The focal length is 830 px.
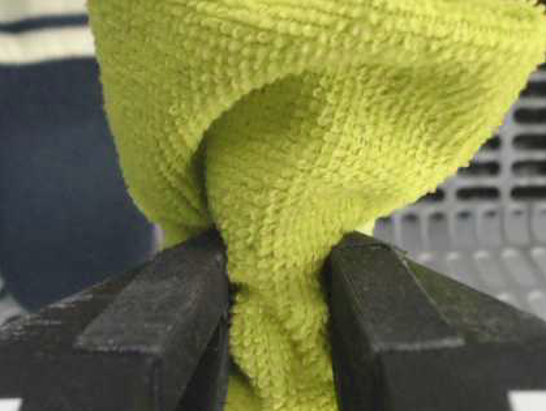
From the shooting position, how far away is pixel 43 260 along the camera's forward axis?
34.7cm

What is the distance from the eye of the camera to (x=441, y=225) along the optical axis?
44.0 centimetres

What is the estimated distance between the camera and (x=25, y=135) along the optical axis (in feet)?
1.080

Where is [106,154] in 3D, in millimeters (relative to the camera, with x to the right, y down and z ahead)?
(-66, -20, 330)

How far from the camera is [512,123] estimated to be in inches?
16.83

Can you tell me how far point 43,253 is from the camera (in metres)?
0.346

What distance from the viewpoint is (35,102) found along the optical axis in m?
0.323

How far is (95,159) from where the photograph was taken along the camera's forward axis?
0.332 m

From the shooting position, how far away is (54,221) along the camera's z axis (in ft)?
1.116

